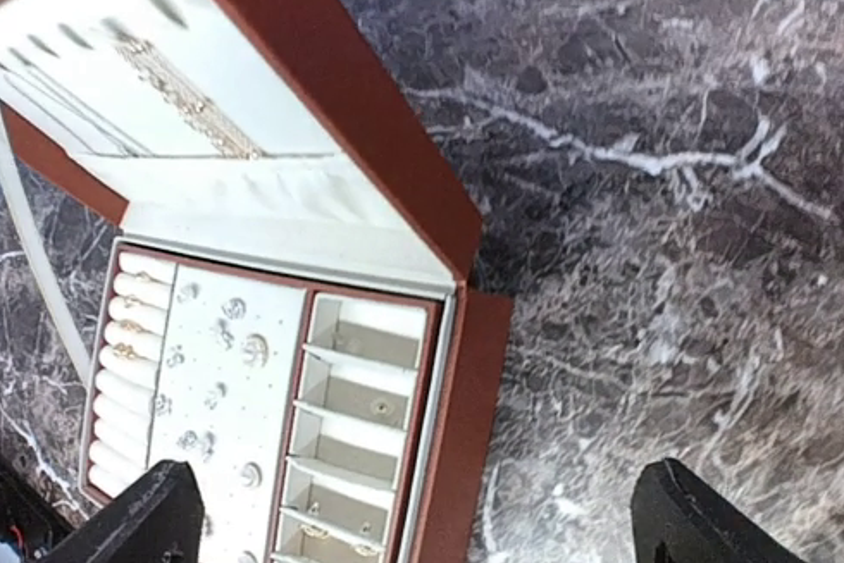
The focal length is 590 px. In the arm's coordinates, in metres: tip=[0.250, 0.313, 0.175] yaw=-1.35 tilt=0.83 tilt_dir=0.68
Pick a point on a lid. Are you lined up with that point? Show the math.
Lid: pixel (183, 76)
Going straight down, the gripper lands at: (586, 412)
Error right in the picture ≈ -0.089 m
Error up in the picture ≈ 0.109 m
Picture right, in the arm's axes = (cos(yaw), sin(yaw)) = (cos(-1.35), sin(-1.35)) = (0.219, -0.976)
Picture up, in the arm's axes = (-sin(yaw), cos(yaw)) = (0.976, 0.219)
Move = error right · picture right + error up · picture up = -0.089 · (0.219, -0.976) + 0.109 · (0.976, 0.219) = (0.087, 0.111) m
New position = tip + move = (0.250, 0.313) + (0.087, 0.111) = (0.337, 0.424) m
Distance to move = √(0.087² + 0.111²) = 0.141 m
Lined up (within 0.02 m)? 0.141 ≥ 0.02, so no
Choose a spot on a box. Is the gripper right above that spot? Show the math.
Box: pixel (298, 343)
Going straight down, the gripper lands at: (586, 412)
Error right in the picture ≈ -0.110 m
Error up in the picture ≈ 0.032 m
Picture right, in the arm's axes = (cos(yaw), sin(yaw)) = (cos(-1.35), sin(-1.35)) = (0.219, -0.976)
Picture up, in the arm's axes = (-sin(yaw), cos(yaw)) = (0.976, 0.219)
Move = error right · picture right + error up · picture up = -0.110 · (0.219, -0.976) + 0.032 · (0.976, 0.219) = (0.007, 0.114) m
New position = tip + move = (0.250, 0.313) + (0.007, 0.114) = (0.257, 0.427) m
Distance to move = √(0.007² + 0.114²) = 0.114 m
Lined up (within 0.02 m)? 0.114 ≥ 0.02, so no
